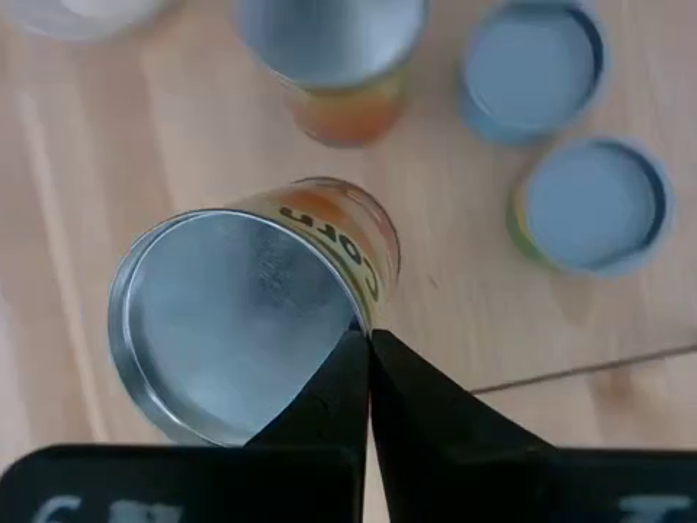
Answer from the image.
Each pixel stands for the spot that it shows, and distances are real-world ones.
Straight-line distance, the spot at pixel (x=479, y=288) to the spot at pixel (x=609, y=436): 0.137 metres.
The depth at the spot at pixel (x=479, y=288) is 0.258 metres.
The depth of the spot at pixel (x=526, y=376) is 0.256 metres.
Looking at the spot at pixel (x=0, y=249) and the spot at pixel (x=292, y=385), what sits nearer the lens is the spot at pixel (x=292, y=385).
